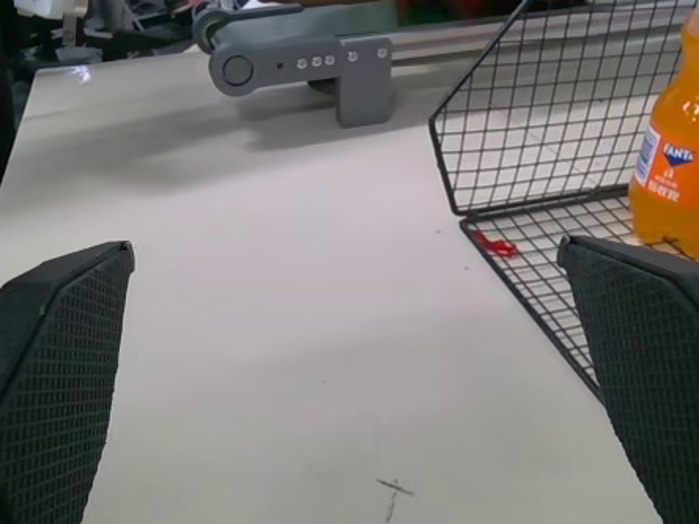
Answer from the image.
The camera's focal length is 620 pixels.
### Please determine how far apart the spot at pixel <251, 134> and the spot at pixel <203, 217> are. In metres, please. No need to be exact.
roughly 0.12 m

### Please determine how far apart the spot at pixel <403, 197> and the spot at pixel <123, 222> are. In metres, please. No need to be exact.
roughly 0.18 m

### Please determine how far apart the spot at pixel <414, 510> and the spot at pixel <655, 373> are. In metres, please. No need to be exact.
roughly 0.17 m

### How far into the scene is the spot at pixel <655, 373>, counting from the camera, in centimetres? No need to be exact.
roughly 8 cm

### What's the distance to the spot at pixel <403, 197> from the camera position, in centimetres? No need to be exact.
roughly 41 cm

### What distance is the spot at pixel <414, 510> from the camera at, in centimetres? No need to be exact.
roughly 23 cm

